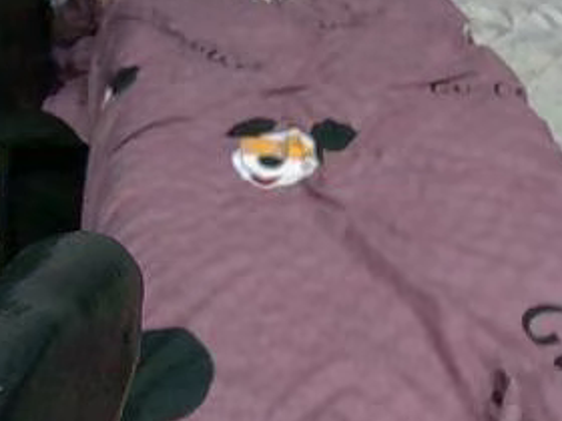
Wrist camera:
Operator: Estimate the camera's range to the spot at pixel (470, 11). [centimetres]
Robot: 109.3 centimetres
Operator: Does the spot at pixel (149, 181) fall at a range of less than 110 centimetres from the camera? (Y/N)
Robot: Y
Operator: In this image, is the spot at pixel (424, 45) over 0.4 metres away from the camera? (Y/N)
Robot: Y
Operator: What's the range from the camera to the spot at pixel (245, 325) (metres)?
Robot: 0.569 metres
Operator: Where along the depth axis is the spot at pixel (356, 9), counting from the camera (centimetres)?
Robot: 104.4 centimetres
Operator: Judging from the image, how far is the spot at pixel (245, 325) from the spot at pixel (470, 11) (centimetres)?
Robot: 68.9 centimetres
